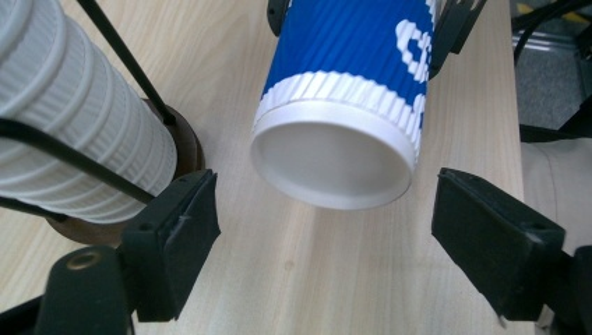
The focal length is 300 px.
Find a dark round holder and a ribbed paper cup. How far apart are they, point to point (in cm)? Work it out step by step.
Dark round holder: pixel (83, 232), depth ≈ 18.9 cm
Ribbed paper cup: pixel (339, 115), depth ≈ 8.4 cm
Difference in the image plane ≈ 15.6 cm
Depth difference = 18.9 − 8.4 = 10.5 cm
Total distance = √(difference in the image plane² + depth difference²) = √(15.6² + 10.5²) = 18.8 cm
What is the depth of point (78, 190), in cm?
14.3
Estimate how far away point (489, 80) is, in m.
0.251
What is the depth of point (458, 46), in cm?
13.5
